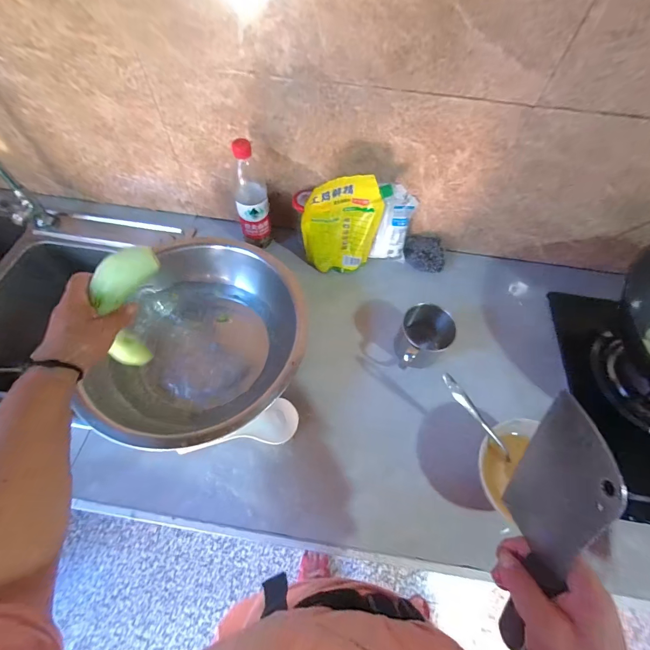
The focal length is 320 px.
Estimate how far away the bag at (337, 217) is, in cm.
60.6
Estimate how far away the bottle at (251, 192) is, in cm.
62.5
